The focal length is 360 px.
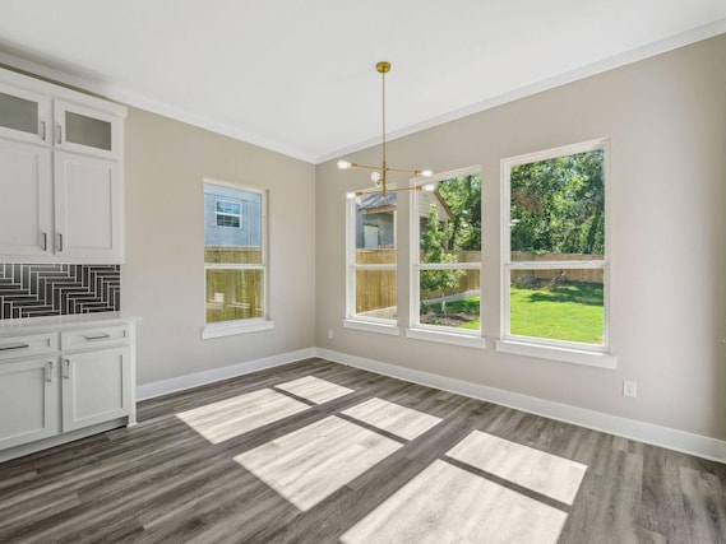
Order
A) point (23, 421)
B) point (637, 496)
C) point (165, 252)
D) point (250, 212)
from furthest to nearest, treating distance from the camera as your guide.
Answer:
point (250, 212) > point (165, 252) > point (23, 421) > point (637, 496)

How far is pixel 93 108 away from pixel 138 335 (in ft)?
6.67

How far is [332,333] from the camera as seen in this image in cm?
508

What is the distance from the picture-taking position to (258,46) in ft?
8.81

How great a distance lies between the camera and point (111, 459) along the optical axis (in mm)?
2506

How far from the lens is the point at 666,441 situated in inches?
101

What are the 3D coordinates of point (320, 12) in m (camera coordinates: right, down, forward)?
(-0.27, -1.68, 2.32)

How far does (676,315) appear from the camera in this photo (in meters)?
2.54

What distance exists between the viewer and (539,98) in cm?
317

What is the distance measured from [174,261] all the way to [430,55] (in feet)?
10.2

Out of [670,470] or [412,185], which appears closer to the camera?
[670,470]

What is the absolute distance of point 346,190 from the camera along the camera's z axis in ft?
16.1

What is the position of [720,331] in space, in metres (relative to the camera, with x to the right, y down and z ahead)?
(2.41, 0.40, 2.39)

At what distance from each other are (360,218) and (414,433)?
291cm

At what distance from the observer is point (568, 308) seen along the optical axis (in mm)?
3124

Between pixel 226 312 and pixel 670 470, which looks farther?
pixel 226 312

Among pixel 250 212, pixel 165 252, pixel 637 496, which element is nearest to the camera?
pixel 637 496

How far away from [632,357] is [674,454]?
26.7 inches

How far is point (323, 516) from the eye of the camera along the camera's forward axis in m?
1.92

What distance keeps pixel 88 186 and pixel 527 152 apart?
148 inches

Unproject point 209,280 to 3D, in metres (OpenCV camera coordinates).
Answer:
(-1.76, 0.10, 4.14)

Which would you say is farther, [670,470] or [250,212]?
[250,212]

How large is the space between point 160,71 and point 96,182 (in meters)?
1.07
